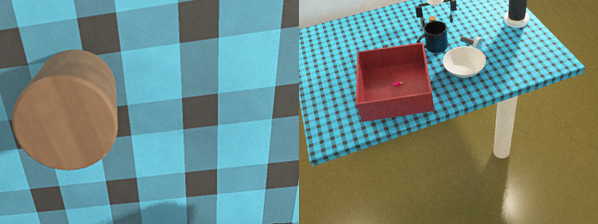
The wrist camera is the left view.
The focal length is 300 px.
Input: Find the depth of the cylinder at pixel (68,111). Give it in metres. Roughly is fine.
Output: Around 0.07 m.
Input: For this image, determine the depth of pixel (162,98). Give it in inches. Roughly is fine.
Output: Around 4 in.
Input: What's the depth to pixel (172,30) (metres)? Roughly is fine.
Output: Around 0.10 m.
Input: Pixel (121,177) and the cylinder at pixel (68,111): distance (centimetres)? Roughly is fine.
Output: Around 5 cm.
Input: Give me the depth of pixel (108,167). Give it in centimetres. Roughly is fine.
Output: Around 11 cm.
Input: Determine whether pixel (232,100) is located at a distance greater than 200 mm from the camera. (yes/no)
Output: No.
